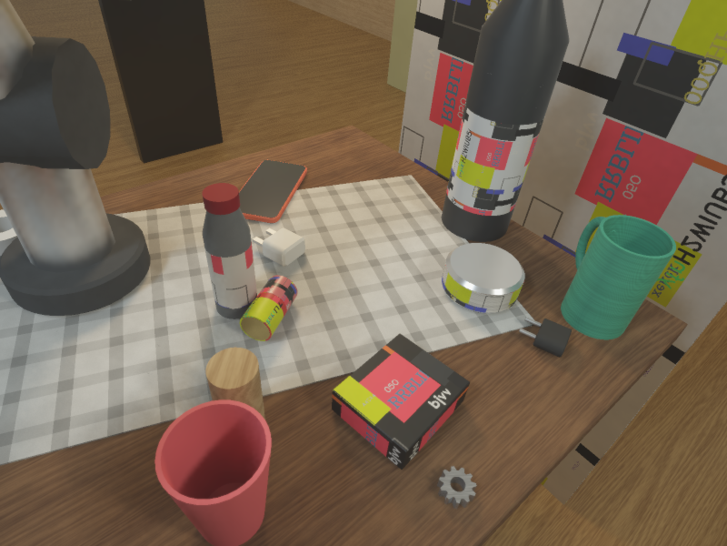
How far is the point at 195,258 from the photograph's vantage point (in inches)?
21.31

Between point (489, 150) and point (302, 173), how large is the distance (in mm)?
277

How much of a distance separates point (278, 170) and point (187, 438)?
45.8 centimetres

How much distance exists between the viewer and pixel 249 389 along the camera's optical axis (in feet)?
1.122

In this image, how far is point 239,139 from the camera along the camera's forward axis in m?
2.145

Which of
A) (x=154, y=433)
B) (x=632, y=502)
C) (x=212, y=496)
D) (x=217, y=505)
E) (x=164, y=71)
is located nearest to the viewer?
(x=217, y=505)

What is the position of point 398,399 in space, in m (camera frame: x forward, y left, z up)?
(0.385, -0.028, -0.102)

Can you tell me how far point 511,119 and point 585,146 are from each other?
0.780 ft

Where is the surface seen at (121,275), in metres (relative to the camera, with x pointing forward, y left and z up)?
(0.471, 0.239, -0.002)

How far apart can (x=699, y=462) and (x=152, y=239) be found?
1251mm

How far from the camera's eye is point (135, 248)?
19.43 inches

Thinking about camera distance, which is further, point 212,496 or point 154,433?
point 154,433

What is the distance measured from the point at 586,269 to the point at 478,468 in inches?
8.80

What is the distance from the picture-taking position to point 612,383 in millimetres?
451

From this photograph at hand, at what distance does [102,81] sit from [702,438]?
1.397 m

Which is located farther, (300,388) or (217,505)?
(300,388)

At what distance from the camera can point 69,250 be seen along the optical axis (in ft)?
1.470

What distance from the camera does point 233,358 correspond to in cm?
35.0

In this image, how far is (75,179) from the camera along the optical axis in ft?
1.387

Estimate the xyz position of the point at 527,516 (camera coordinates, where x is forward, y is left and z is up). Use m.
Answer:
(0.982, -0.338, -0.501)

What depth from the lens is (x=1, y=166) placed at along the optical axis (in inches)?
15.19

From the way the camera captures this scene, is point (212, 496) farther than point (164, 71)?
No

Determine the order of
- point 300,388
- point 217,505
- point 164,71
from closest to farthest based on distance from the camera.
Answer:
point 217,505 → point 300,388 → point 164,71
